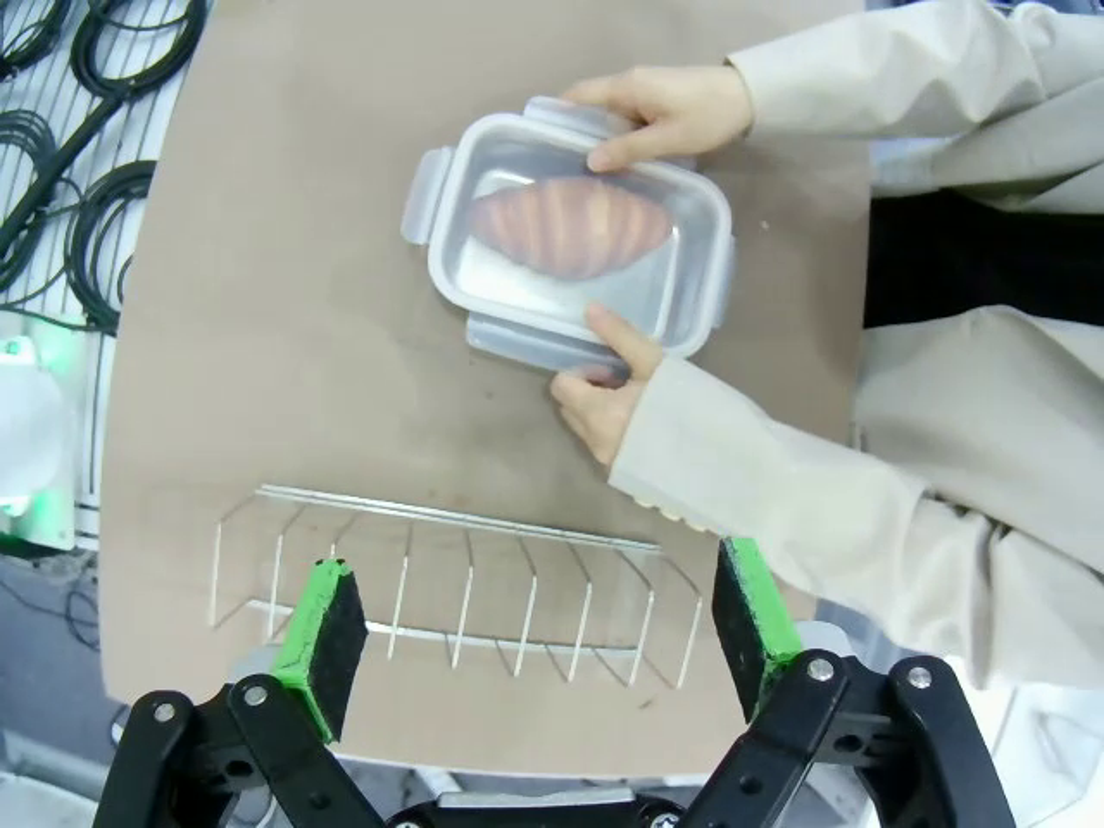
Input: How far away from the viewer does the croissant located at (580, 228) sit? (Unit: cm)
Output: 40.8
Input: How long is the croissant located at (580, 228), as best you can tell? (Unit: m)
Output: 0.139
